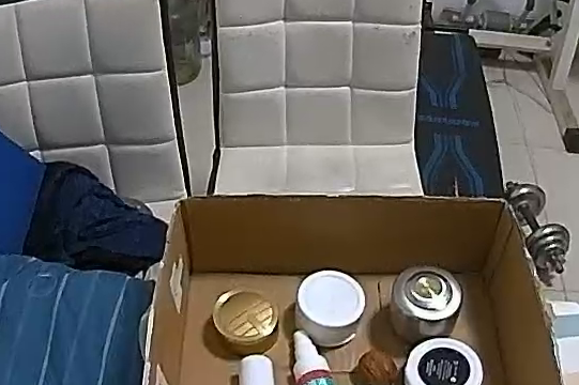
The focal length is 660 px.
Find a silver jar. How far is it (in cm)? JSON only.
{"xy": [427, 296], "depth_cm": 60.5}
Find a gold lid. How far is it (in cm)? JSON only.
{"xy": [242, 316], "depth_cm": 62.1}
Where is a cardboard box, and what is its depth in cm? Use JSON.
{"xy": [225, 243], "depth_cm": 65.8}
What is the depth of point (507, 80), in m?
2.191
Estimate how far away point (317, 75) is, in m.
1.205
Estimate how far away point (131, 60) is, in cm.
102.7
